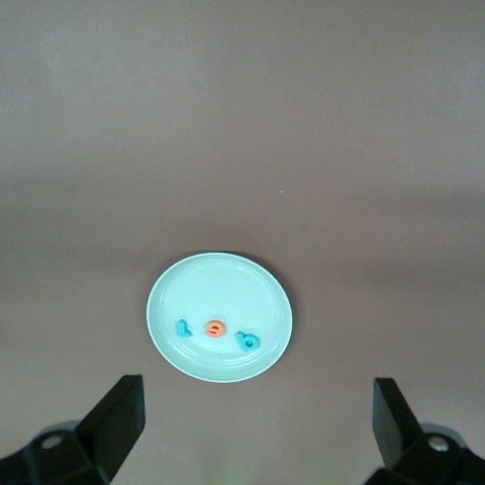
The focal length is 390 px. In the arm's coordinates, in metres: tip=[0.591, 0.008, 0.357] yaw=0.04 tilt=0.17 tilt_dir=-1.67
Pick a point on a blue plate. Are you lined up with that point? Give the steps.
Blue plate: at (221, 290)
Where the gripper would land: (283, 211)
Offset right in the image ≈ -0.086 m
Offset up in the image ≈ -0.109 m
Image right, in the arm's axes = (cos(yaw), sin(yaw)) = (cos(0.04), sin(0.04)) = (0.999, 0.040)
Image up, in the arm's axes = (-sin(yaw), cos(yaw)) = (-0.040, 0.999)
Move = offset right × image right + offset up × image up = -0.086 × (0.999, 0.040) + (-0.109) × (-0.040, 0.999) = (-0.082, -0.112) m
Target = tip + move = (0.591, 0.008) + (-0.082, -0.112) = (0.509, -0.104) m
Distance to move = √((-0.082)² + (-0.112)²) = 0.139 m
Lined up (within 0.02 m)? 0.139 ≥ 0.02, so no
